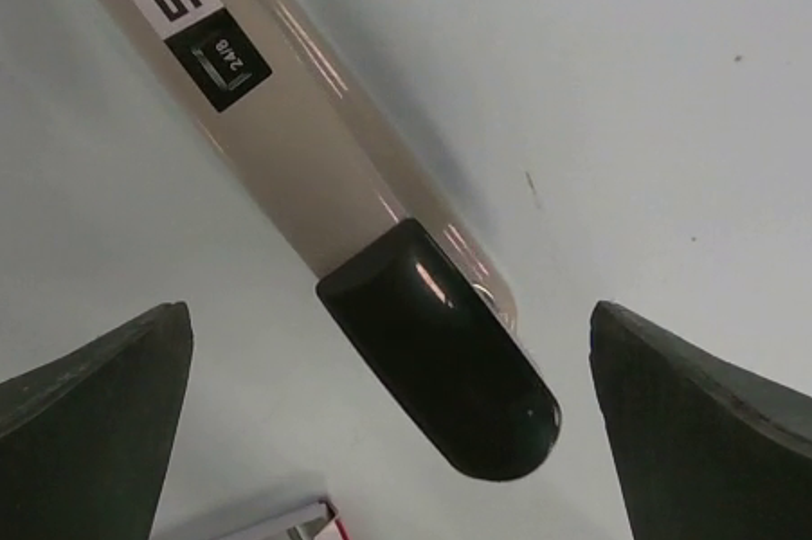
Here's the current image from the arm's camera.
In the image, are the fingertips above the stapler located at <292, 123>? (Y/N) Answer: N
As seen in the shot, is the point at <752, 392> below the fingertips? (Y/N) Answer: Y
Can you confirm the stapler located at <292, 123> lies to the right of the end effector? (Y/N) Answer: N
